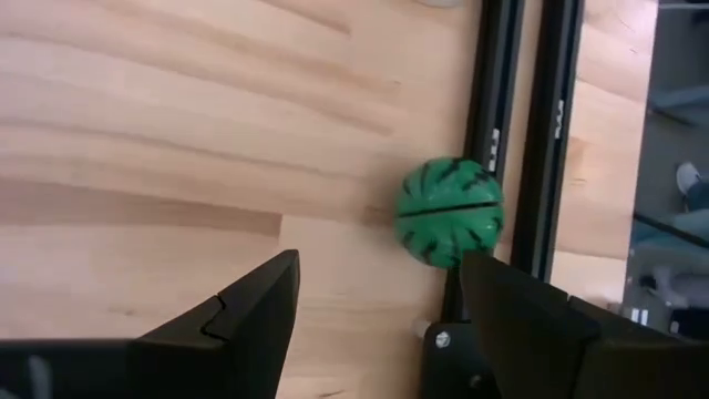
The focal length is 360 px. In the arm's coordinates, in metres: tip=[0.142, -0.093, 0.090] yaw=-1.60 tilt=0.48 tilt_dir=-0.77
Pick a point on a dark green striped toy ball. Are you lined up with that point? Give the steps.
Dark green striped toy ball: at (449, 222)
Going straight down, the gripper lands at: (310, 233)
Offset right in the picture ≈ 0.058 m
Offset up in the picture ≈ 0.008 m
Picture right, in the arm's axes = (cos(yaw), sin(yaw)) = (cos(-1.60), sin(-1.60)) = (-0.029, -1.000)
Picture up, in the arm's axes = (-sin(yaw), cos(yaw)) = (1.000, -0.029)
Move = offset right * picture right + offset up * picture up = 0.058 * (-0.029, -1.000) + 0.008 * (1.000, -0.029) = (0.006, -0.058) m
New position = tip + move = (0.142, -0.093) + (0.006, -0.058) = (0.148, -0.151) m
Length of the move = sqrt(0.006^2 + (-0.058)^2) = 0.058 m
Lined up (within 0.02 m)? 0.058 >= 0.02, so no
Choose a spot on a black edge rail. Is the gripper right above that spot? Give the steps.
Black edge rail: at (543, 221)
Going straight down, the gripper lands at: (310, 233)
Offset right in the picture ≈ 0.156 m
Offset up in the picture ≈ 0.005 m
Picture right, in the arm's axes = (cos(yaw), sin(yaw)) = (cos(-1.60), sin(-1.60)) = (-0.029, -1.000)
Picture up, in the arm's axes = (-sin(yaw), cos(yaw)) = (1.000, -0.029)
Move = offset right * picture right + offset up * picture up = 0.156 * (-0.029, -1.000) + 0.005 * (1.000, -0.029) = (0.000, -0.156) m
New position = tip + move = (0.142, -0.093) + (0.000, -0.156) = (0.142, -0.249) m
Length of the move = sqrt(0.000^2 + (-0.156)^2) = 0.156 m
Lined up (within 0.02 m)? 0.156 >= 0.02, so no
